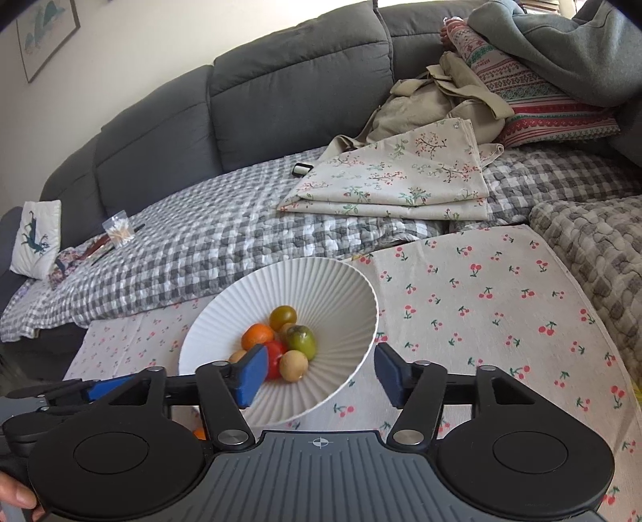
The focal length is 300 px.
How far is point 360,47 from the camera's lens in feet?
2.123

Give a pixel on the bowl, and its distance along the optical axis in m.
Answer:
(353,297), 0.296 m

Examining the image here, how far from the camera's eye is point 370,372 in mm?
262

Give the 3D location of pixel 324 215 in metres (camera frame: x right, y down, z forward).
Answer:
(0.002, -0.089, 0.423)

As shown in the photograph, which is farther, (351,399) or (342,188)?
(342,188)

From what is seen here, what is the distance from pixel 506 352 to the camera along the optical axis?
0.218 metres

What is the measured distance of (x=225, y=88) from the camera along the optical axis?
785 mm

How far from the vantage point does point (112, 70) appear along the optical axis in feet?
2.775

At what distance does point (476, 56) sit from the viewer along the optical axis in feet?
1.368

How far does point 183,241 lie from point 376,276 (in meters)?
0.344

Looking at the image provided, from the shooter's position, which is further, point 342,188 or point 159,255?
point 159,255

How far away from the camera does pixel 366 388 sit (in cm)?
25.1

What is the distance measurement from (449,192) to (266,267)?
25.9 centimetres

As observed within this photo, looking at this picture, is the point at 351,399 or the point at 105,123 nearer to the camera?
the point at 351,399

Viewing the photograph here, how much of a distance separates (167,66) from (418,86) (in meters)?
0.981

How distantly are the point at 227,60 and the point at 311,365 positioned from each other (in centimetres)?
101.3

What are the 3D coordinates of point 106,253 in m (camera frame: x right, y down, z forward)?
(-0.602, -0.068, 0.676)

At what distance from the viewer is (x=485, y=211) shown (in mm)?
332
